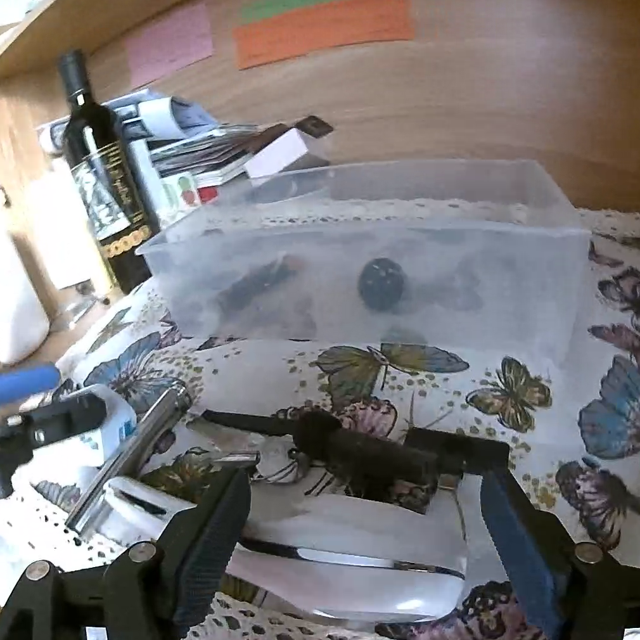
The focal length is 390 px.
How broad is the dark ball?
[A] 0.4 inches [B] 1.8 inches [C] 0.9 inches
[C]
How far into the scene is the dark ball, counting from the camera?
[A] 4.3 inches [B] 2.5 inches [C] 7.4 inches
[C]
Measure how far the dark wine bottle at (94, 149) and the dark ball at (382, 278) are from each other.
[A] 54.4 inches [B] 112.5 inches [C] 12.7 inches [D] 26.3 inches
[C]
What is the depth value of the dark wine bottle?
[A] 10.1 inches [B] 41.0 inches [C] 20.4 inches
[A]
